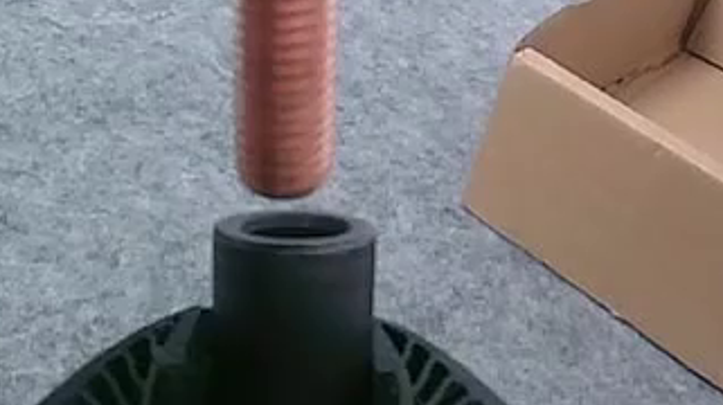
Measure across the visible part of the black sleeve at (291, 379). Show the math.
Physical span: about 1.8 cm
Edge pixels: (222, 379), (373, 381)
Apparent span = sqrt((373 - 222)^2 + (381 - 379)^2) = 151 px
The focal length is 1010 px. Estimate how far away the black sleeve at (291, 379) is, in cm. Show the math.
Distance = focal length * physical span / apparent span = 1010 * 1.8 / 151 = 12.0 cm
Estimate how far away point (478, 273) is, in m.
0.337
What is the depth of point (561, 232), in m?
0.336
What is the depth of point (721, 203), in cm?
29.3
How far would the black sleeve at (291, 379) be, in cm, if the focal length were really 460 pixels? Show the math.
Distance = focal length * physical span / apparent span = 460 * 1.8 / 151 = 5.5 cm
